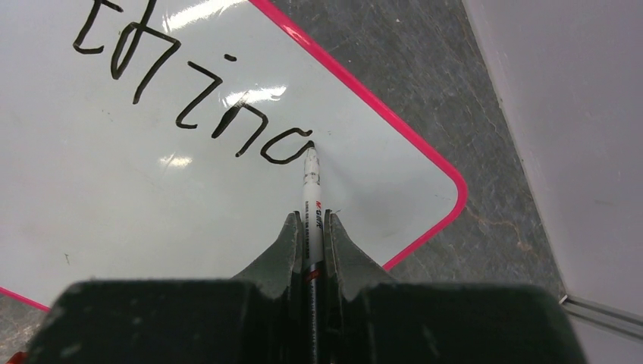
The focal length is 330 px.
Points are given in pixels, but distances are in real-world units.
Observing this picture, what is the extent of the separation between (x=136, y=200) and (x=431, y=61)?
41.0cm

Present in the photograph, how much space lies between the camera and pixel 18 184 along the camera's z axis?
20.6 centimetres

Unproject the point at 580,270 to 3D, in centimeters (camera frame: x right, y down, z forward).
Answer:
(44.7, 15.0, 55.6)

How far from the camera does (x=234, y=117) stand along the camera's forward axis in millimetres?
177

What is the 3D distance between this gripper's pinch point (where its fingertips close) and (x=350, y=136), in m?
0.057

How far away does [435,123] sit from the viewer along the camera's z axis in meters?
0.459

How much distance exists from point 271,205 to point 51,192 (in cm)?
14.2

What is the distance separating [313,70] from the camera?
0.165 meters

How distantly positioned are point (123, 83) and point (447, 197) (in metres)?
0.193

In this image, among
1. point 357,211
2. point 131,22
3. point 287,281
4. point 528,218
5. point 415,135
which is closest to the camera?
point 287,281

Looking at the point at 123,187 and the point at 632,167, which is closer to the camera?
the point at 123,187

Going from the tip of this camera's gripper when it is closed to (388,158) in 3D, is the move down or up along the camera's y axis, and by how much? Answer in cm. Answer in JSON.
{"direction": "up", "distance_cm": 3.1}

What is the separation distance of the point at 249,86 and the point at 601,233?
22.98 inches

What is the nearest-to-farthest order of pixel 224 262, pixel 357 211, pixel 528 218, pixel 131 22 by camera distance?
pixel 131 22 → pixel 357 211 → pixel 224 262 → pixel 528 218

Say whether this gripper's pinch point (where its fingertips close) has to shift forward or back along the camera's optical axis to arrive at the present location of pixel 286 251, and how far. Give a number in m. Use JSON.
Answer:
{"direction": "back", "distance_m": 0.055}

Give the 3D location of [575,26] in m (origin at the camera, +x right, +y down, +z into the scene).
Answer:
(0.316, -0.194, 0.402)

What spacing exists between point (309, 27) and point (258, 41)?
25.7 centimetres

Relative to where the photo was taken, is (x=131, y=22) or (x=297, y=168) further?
(x=297, y=168)

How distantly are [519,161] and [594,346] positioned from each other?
31.2 cm

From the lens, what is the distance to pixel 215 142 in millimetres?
184

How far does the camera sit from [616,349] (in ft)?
1.620

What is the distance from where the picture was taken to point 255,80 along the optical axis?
166mm

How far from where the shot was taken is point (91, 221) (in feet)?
0.717

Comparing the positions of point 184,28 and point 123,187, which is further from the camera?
point 123,187

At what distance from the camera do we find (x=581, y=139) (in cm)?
45.8

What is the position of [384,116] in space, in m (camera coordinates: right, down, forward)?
(0.035, -0.036, 0.178)

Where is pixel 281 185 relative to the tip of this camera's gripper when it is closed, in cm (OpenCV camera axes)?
(-2.1, -1.5, 4.7)
